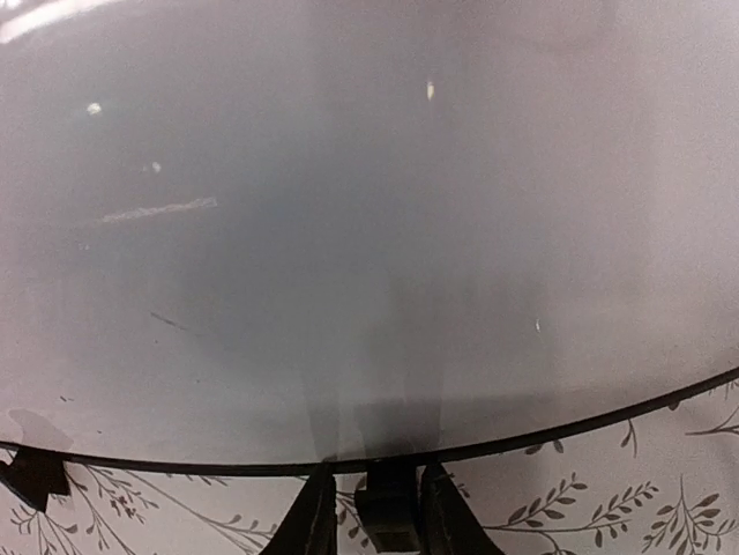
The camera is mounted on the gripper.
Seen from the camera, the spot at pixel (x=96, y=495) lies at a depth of 12 centimetres.
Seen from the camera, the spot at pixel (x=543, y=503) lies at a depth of 10 centimetres.
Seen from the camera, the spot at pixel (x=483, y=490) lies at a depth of 11 centimetres.
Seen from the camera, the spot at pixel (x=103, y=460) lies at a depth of 12 centimetres.
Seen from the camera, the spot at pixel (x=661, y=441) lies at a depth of 10 centimetres.
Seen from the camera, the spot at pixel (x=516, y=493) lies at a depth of 11 centimetres.
